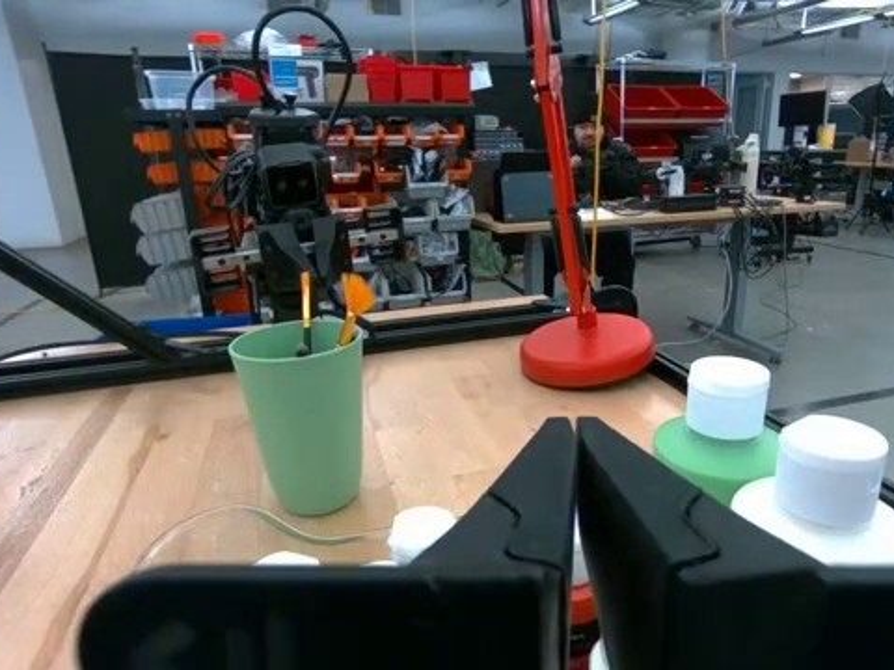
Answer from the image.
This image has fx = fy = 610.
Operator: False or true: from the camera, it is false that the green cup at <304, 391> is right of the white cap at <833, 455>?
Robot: true
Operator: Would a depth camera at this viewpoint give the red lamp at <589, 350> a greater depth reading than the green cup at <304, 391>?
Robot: yes
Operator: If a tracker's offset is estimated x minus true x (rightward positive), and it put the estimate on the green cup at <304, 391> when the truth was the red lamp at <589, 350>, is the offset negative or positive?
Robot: negative
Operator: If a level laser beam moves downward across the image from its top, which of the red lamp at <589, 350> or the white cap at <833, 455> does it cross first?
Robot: the red lamp
